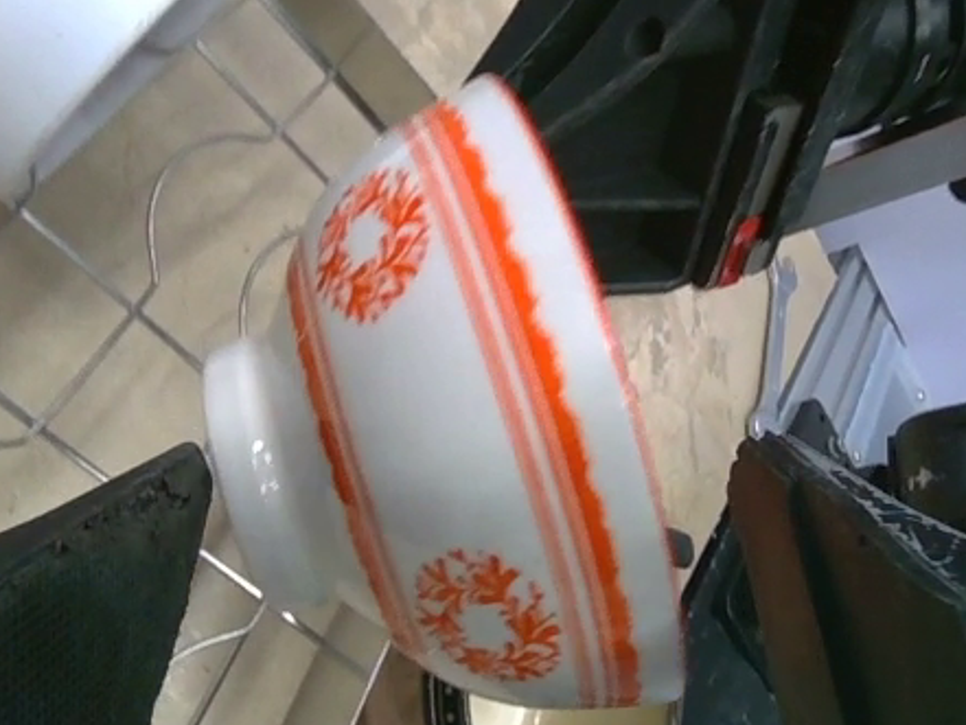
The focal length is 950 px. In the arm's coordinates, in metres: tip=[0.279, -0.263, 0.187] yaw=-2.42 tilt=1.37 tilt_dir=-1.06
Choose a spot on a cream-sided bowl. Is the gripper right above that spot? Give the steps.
Cream-sided bowl: pixel (474, 528)
Where the gripper would land: (37, 581)
Offset right in the picture ≈ -0.014 m (measured parallel to the ground, though from here the point appears right of the landing spot)
Offset up in the picture ≈ -0.016 m (measured parallel to the ground, though from here the point appears above the landing spot)
Picture right, in the arm's axes = (cos(yaw), sin(yaw)) = (cos(-2.42), sin(-2.42)) = (-0.751, -0.661)
Picture up, in the arm's axes = (-sin(yaw), cos(yaw)) = (0.661, -0.751)
Move = offset right × picture right + offset up × picture up = -0.014 × (-0.751, -0.661) + (-0.016) × (0.661, -0.751) = (0.000, 0.021) m
Goal = tip + move = (0.279, -0.263) + (0.000, 0.021) = (0.279, -0.242) m
Length of the move = √(0.000² + 0.021²) = 0.021 m
Lined up (within 0.02 m)? 0.021 ≥ 0.02, so no
